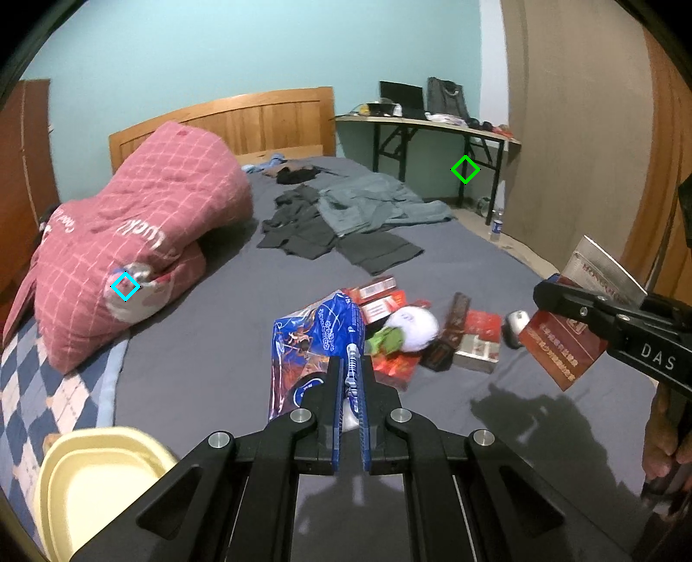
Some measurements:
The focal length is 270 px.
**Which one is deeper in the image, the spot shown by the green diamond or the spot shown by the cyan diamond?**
the spot shown by the green diamond

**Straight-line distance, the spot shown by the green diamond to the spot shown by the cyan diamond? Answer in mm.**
2748 millimetres

